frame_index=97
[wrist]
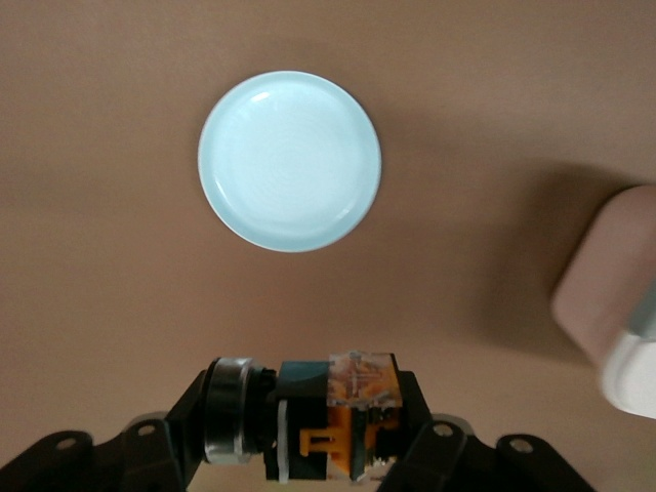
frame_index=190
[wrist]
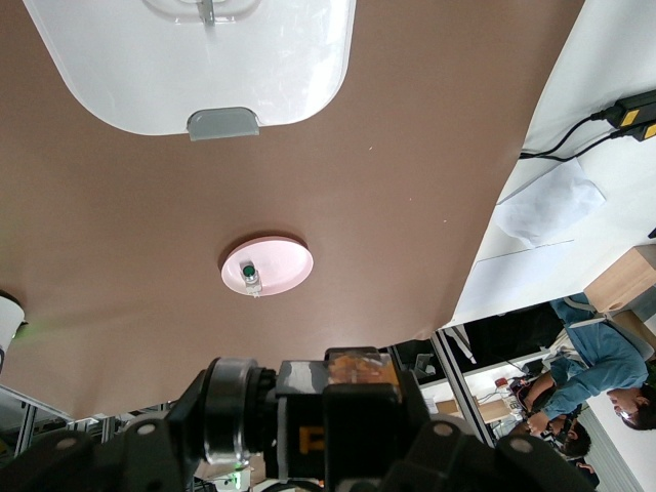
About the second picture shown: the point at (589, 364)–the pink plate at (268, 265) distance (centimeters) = 204
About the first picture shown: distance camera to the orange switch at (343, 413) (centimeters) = 12
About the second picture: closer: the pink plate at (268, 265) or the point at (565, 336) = pink plate at (268, 265)
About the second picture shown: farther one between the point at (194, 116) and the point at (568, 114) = point at (568, 114)
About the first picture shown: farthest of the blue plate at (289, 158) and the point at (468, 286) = point at (468, 286)
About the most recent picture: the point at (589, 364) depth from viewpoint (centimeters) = 207
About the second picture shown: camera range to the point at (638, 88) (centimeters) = 68
